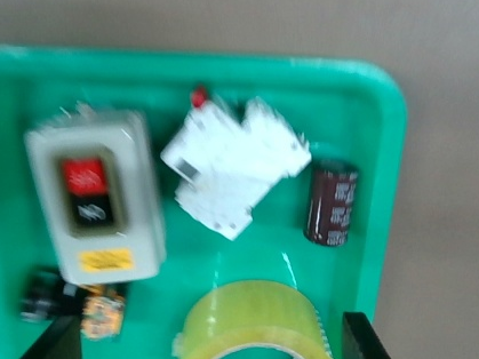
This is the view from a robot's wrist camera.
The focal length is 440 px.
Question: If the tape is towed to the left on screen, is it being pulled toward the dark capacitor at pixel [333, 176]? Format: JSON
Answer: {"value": "no"}

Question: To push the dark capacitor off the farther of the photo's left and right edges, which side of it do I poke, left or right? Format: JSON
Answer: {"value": "right"}

